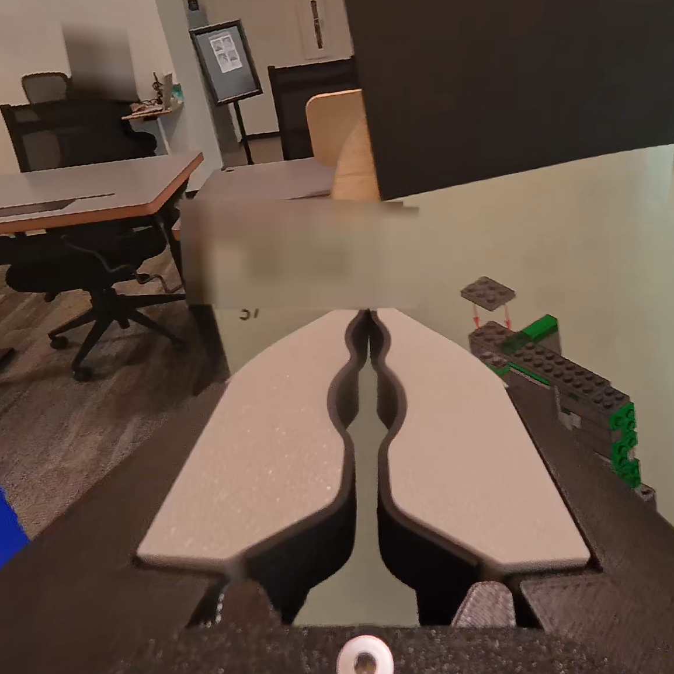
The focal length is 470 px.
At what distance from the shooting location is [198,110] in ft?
14.09

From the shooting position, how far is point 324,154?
1481mm

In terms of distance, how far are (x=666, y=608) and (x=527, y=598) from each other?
0.02 m

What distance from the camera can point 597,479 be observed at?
7.3 centimetres

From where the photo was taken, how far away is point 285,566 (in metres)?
0.07

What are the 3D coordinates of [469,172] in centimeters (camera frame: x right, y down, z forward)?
(4.9, -5.9, 16.6)

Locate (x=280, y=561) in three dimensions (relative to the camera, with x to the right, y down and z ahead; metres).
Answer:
(-0.007, 0.031, 0.066)

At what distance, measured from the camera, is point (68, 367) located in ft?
7.07

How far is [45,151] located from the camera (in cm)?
212.2

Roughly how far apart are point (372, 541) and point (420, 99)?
0.535 feet

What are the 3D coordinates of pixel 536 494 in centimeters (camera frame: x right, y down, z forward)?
(3.1, 2.4, 7.0)

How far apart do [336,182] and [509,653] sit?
149 millimetres

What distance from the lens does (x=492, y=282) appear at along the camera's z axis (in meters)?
0.16

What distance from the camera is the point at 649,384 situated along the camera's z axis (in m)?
0.17

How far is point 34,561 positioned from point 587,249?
17.3 cm

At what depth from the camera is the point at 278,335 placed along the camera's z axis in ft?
0.57
